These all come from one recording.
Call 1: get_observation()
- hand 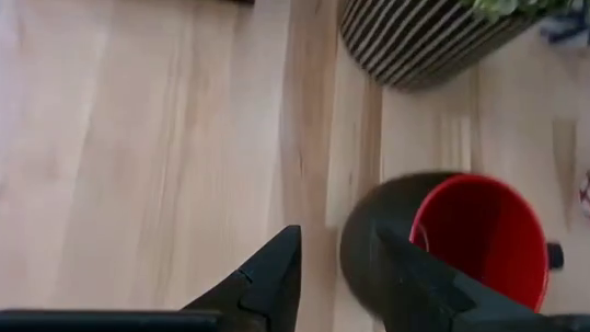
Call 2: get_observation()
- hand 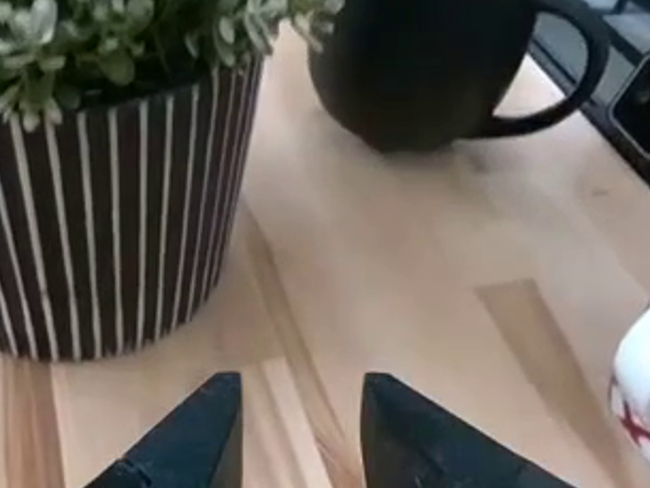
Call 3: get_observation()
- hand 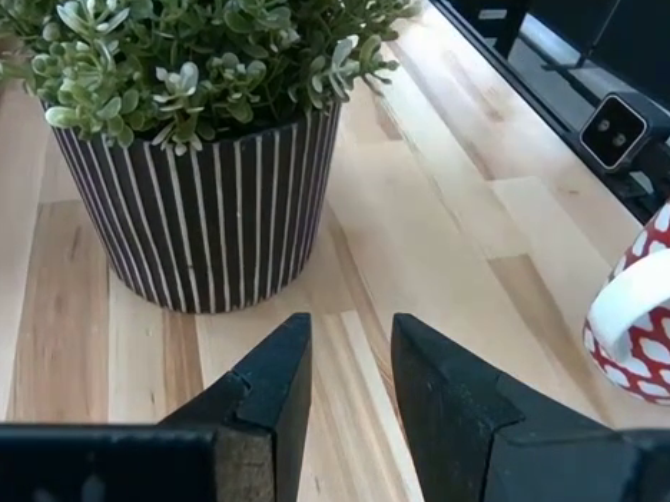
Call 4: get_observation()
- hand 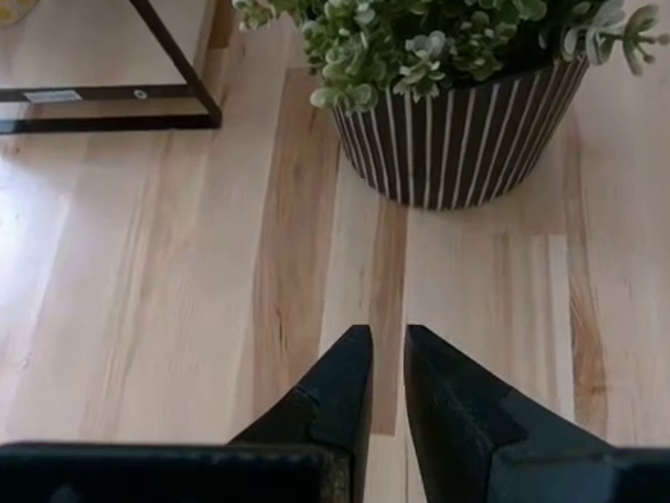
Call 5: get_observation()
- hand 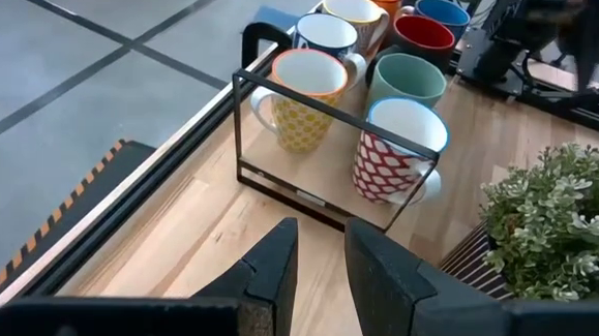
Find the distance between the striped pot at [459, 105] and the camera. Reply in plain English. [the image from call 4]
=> The distance from the camera to the striped pot at [459, 105] comes out to 18.6 centimetres.
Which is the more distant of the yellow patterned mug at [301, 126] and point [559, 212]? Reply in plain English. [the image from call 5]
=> Between point [559, 212] and the yellow patterned mug at [301, 126], the one that lies farther from the camera is the yellow patterned mug at [301, 126].
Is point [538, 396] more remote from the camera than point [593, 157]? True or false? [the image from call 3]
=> False.
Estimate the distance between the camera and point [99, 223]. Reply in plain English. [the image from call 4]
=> The camera sees point [99, 223] at a depth of 32.3 centimetres.
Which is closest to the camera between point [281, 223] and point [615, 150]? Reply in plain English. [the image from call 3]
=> In the comparison between point [281, 223] and point [615, 150], the closer to the camera is point [281, 223].
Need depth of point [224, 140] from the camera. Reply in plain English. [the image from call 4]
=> The scene depth at point [224, 140] is 32.8 centimetres.
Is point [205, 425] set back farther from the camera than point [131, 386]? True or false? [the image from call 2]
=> False.
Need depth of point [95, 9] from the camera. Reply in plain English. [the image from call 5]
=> Measured from the camera, point [95, 9] is 223.4 centimetres away.
